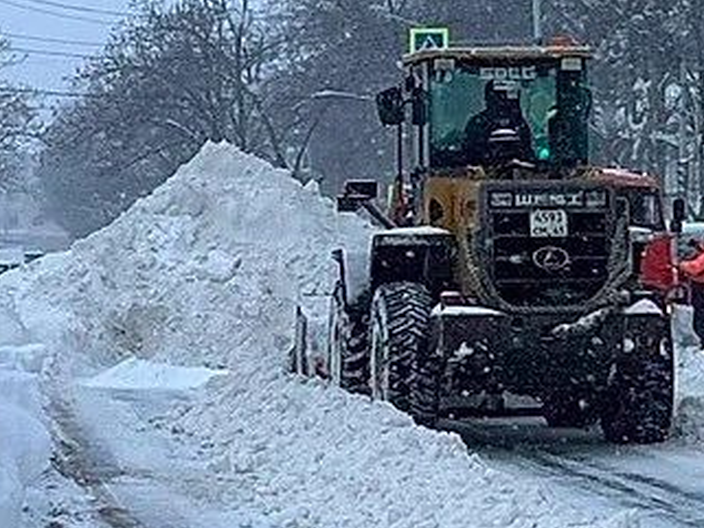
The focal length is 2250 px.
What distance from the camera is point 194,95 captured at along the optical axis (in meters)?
62.0

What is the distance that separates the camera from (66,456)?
16975 mm

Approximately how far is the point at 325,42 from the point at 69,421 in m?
39.2

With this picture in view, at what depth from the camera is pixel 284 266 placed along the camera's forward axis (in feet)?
100

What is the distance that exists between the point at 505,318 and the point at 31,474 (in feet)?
22.3

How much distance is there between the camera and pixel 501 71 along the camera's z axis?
1910cm

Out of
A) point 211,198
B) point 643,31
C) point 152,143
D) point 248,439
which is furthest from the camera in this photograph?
point 152,143

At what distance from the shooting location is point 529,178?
59.8ft

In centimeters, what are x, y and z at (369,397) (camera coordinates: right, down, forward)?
(14, 111, 1875)

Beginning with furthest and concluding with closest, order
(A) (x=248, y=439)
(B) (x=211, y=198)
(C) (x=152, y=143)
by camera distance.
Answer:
(C) (x=152, y=143)
(B) (x=211, y=198)
(A) (x=248, y=439)

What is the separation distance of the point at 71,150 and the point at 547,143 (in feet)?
145

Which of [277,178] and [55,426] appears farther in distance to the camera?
[277,178]

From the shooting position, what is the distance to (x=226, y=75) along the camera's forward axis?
62311mm

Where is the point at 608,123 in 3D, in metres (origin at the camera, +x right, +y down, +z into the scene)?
(5.84, -3.20, 51.48)

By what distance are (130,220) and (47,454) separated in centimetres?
2104

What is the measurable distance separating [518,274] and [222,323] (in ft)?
39.0

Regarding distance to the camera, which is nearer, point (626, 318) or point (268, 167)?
point (626, 318)

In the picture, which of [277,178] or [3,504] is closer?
[3,504]

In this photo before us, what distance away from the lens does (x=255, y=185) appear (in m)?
33.6

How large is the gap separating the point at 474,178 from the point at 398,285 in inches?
43.7

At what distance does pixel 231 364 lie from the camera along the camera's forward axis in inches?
1083

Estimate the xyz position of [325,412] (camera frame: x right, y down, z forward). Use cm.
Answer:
(-20, 112, 1697)

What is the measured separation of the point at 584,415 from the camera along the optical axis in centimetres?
1908
